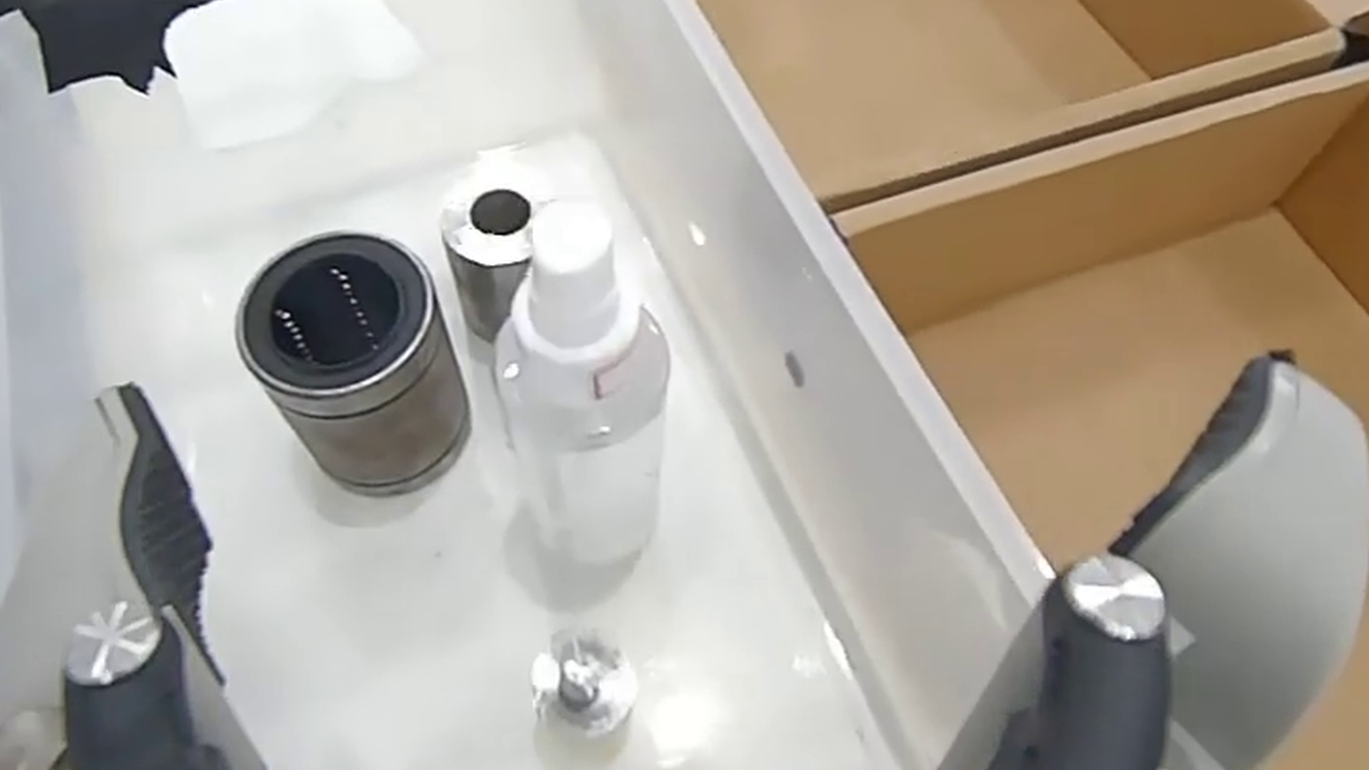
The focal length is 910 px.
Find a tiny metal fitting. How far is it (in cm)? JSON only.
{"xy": [584, 689], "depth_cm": 21.0}
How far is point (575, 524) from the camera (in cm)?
23.2
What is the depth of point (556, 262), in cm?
15.8
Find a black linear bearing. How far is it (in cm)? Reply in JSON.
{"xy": [351, 376], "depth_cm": 22.3}
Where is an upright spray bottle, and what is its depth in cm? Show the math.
Pixel: (584, 401)
Edge pixels: (499, 403), (669, 364)
Apparent size = √((669 - 499)² + (403 - 364)²) = 174 px
Actual size ≈ 3.6 cm
Depth = focal length · actual size / apparent size = 910 · 3.6 / 174 = 18.8 cm
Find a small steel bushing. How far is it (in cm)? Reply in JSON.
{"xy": [488, 256], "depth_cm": 26.6}
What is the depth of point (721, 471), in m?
0.287
